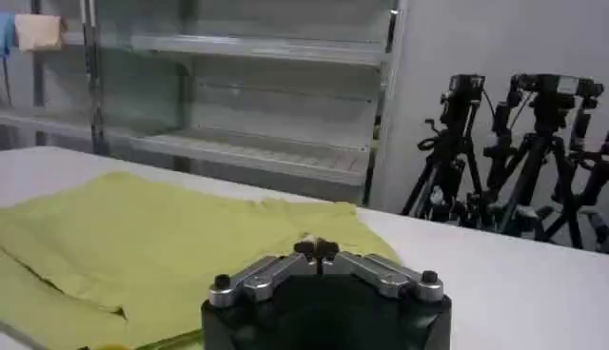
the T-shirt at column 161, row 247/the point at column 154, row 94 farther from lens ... the point at column 154, row 94
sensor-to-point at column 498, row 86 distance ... 1.30 metres
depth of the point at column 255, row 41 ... 1.37 metres
